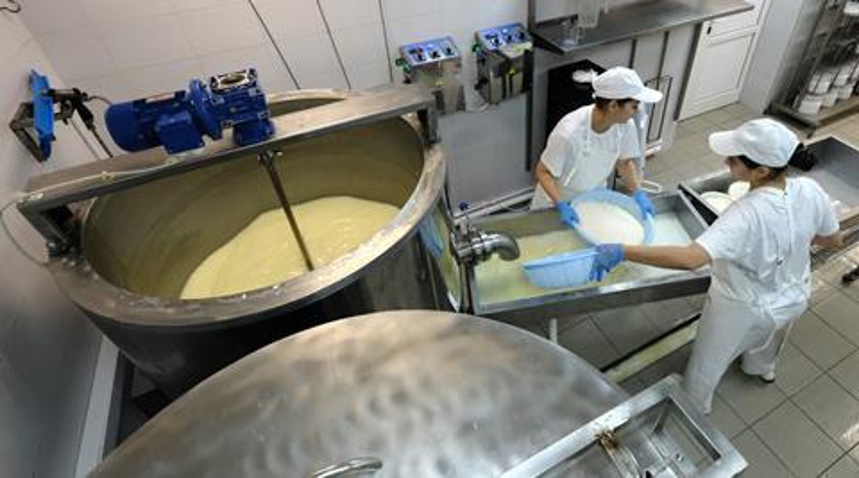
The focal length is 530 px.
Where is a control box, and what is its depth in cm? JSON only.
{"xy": [503, 61], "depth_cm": 276.2}
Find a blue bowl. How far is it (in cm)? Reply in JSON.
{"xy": [618, 203], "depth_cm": 229.8}
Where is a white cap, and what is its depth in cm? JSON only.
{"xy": [757, 142], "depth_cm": 174.7}
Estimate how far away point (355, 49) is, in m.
2.567
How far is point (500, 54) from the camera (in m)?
2.734
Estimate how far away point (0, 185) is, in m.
1.550
